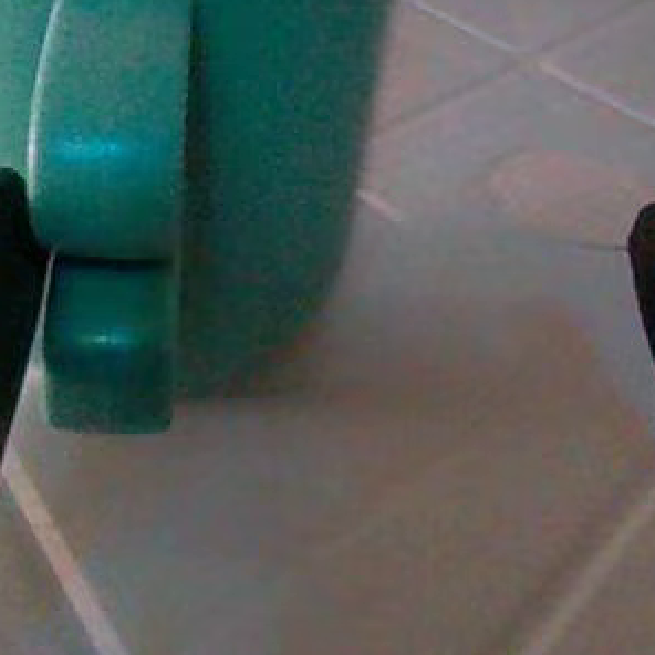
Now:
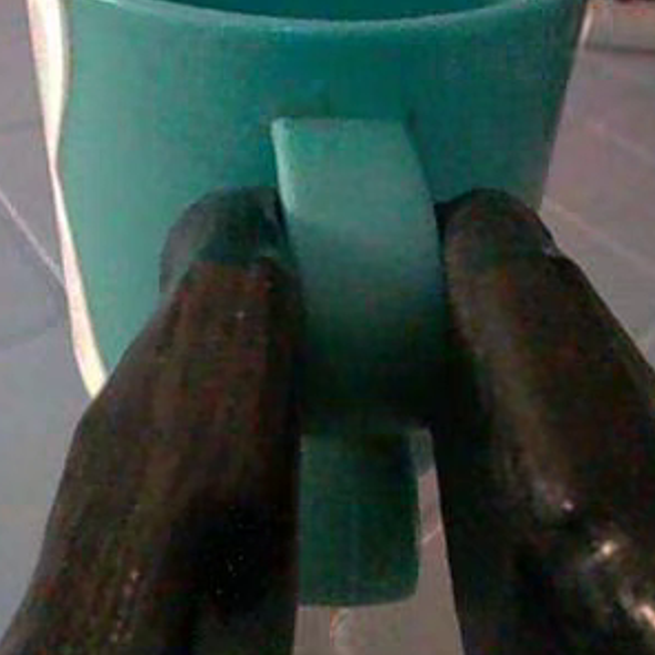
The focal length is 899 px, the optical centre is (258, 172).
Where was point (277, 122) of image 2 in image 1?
moved
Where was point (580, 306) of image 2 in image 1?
on the gripper
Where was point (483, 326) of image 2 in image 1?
on the gripper
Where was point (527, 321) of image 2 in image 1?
on the gripper
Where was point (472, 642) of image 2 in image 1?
on the gripper
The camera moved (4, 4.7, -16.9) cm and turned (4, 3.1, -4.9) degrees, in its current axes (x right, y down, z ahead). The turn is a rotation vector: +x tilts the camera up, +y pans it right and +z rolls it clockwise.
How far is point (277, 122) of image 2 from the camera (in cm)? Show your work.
Match in image 1: it moved, so can't triangulate
Depth by eye ≈ 9.5 cm
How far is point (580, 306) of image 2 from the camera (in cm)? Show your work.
Match in image 1: it moves with the camera, so can't triangulate
Depth by eye ≈ 7.0 cm
